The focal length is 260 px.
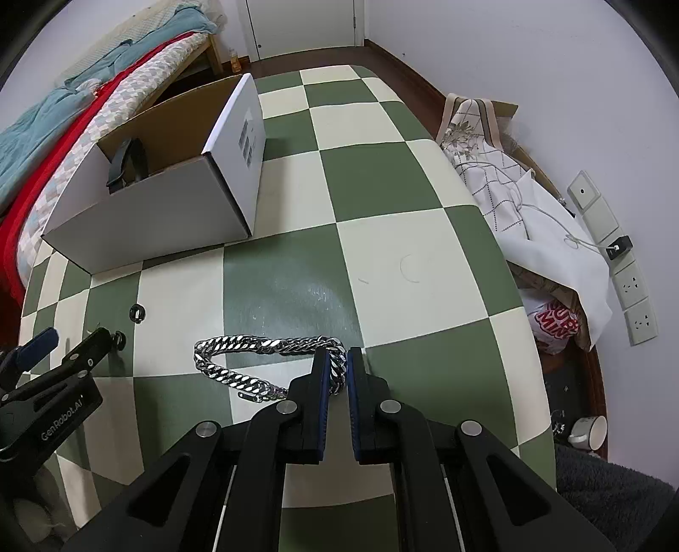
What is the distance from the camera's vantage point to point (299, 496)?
0.332ft

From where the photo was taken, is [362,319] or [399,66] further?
[399,66]

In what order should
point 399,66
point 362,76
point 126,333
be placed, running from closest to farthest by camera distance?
point 126,333
point 362,76
point 399,66

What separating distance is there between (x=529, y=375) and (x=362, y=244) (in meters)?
0.131

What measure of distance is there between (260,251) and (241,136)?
76mm

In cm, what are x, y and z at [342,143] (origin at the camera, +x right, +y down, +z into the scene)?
(0.4, -12.3, 19.7)

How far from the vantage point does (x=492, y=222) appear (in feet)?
1.583

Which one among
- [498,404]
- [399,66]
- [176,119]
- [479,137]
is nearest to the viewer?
[498,404]

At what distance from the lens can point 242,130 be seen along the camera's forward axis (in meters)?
0.137

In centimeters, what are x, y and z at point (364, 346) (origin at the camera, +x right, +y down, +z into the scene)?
(1.4, 3.0, 13.2)

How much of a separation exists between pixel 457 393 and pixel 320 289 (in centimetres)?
9.4

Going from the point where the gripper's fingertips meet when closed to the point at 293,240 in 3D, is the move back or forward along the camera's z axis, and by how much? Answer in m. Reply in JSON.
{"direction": "forward", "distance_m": 0.030}

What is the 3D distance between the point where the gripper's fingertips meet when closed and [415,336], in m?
0.042

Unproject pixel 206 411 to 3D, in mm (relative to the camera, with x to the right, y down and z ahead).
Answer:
(-73, 68, 120)

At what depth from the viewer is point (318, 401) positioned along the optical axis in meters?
0.077

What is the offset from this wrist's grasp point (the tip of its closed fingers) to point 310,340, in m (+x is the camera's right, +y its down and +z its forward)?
(-0.015, -0.010, 0.005)

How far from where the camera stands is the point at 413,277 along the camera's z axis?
14.6 centimetres

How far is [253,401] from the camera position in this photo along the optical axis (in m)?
0.122

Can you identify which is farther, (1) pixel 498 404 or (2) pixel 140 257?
(2) pixel 140 257

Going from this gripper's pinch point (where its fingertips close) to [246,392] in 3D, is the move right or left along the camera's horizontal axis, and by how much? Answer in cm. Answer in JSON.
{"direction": "left", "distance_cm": 4.9}

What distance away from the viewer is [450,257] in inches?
5.91

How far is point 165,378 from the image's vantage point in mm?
127

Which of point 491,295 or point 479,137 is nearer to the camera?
point 491,295

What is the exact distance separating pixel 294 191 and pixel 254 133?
57 mm

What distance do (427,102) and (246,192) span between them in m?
1.314

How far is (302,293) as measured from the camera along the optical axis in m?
0.145
